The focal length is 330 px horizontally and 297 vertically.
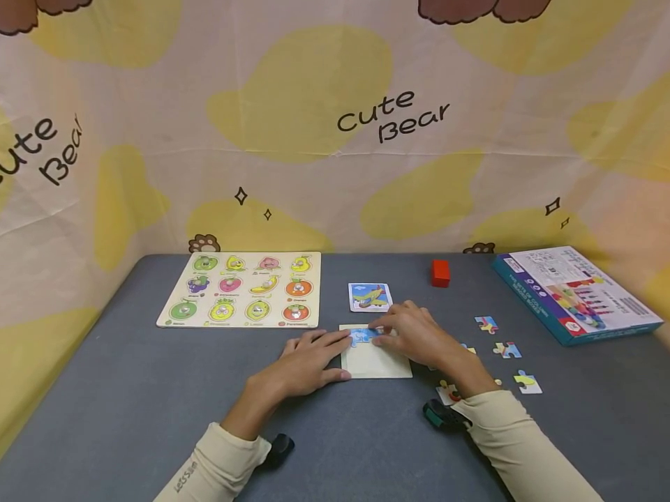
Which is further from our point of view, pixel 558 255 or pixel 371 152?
pixel 558 255

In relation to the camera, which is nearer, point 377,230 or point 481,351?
point 481,351

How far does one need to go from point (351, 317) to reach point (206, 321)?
27.2 cm

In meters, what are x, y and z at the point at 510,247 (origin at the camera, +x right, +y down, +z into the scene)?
(0.399, -0.009, 0.776)

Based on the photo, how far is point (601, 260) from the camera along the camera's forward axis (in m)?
0.750

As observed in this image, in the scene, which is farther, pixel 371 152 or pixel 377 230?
pixel 377 230

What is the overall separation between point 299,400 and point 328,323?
0.160 metres

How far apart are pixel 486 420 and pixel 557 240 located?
529 mm

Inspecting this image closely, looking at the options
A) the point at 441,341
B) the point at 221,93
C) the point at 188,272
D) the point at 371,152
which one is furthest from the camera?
the point at 188,272

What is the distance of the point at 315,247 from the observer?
755mm

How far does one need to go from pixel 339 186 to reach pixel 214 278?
0.343 m

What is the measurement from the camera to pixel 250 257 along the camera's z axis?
755 mm

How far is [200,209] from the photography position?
27.14 inches

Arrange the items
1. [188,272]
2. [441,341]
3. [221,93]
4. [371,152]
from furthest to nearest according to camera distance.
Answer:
[188,272]
[371,152]
[221,93]
[441,341]

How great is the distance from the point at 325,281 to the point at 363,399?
0.892 ft

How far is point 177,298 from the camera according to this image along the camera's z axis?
25.56 inches

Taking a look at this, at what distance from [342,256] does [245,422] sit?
45.6cm

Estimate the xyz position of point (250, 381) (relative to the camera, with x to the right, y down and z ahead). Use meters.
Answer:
(-0.111, 0.190, 0.428)

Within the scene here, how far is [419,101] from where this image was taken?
54.8 centimetres

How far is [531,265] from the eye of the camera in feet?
2.288

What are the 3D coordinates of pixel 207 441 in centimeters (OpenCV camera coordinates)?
(-14.8, 24.6, 37.6)

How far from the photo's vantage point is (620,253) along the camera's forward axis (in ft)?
2.409

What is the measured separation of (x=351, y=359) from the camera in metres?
0.556
